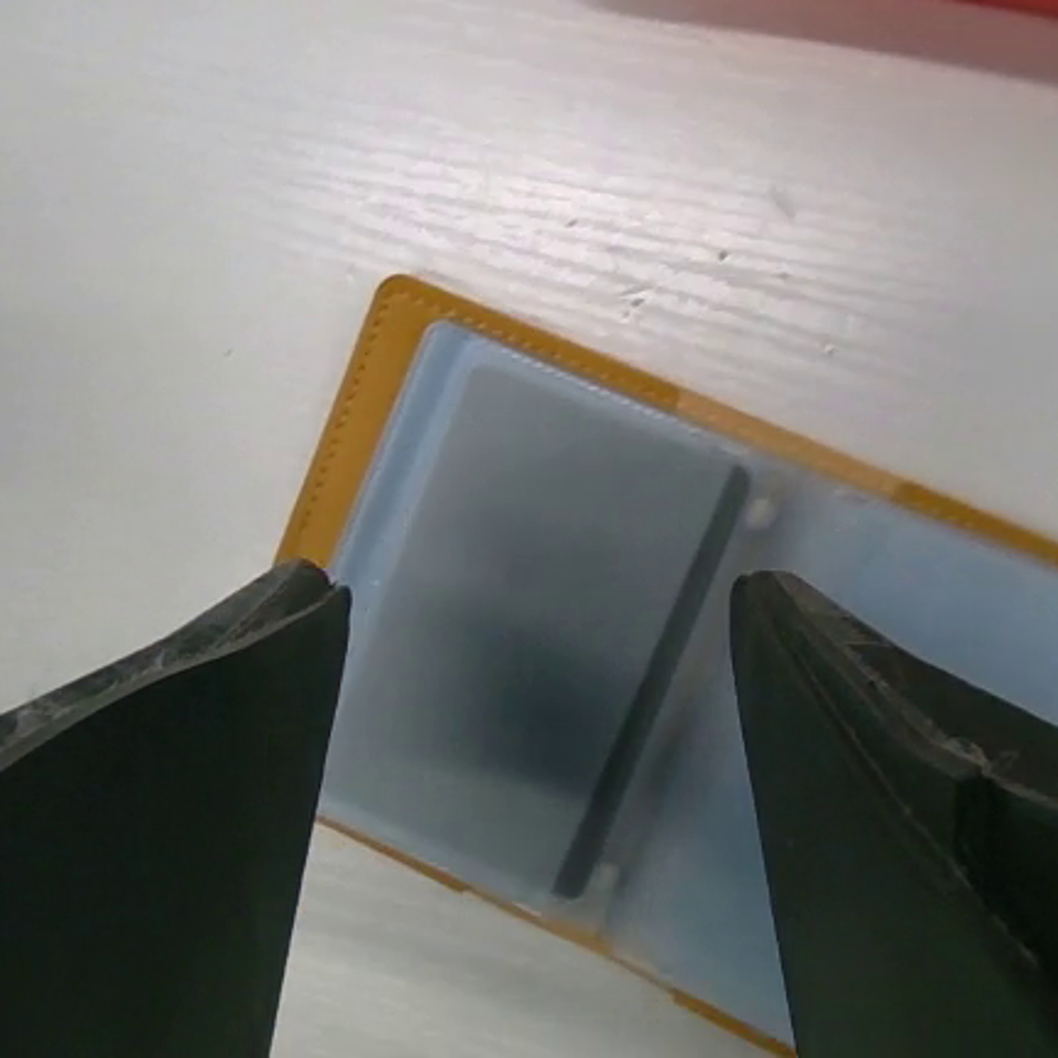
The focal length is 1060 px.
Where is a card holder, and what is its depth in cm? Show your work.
Position in the image: (542, 505)
Endpoints: (600, 949), (808, 442)
Apparent span = √((808 − 600)² + (949 − 442)²) = 548 px
True span ≈ 10.3 cm
Distance = focal length × true span ÷ apparent span = 1060 × 10.3 ÷ 548 = 19.9 cm
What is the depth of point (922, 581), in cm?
18.8
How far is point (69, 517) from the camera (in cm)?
21.4
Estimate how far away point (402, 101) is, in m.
0.201
